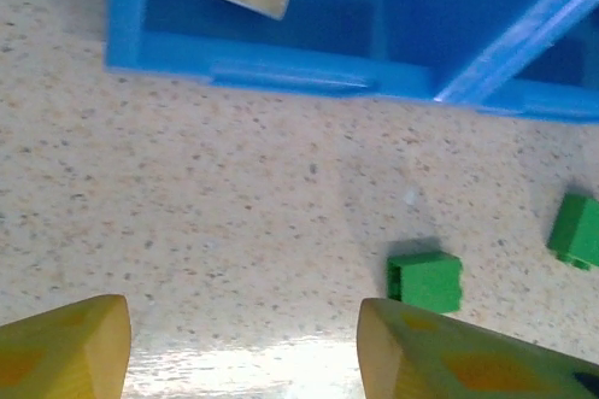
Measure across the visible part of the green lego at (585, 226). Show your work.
Actual span: about 4.2 cm
Edges: (572, 264), (595, 200)
Apparent span = sqrt((595 - 572)^2 + (264 - 200)^2) = 68 px
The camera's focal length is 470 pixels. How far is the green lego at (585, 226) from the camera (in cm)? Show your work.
Depth = focal length * actual span / apparent span = 470 * 4.2 / 68 = 29.0 cm
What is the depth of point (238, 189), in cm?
24.5
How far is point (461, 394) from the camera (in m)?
0.057
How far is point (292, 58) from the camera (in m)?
0.189
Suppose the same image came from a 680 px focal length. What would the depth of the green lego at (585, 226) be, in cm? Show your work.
Depth = focal length * actual span / apparent span = 680 * 4.2 / 68 = 42.0 cm
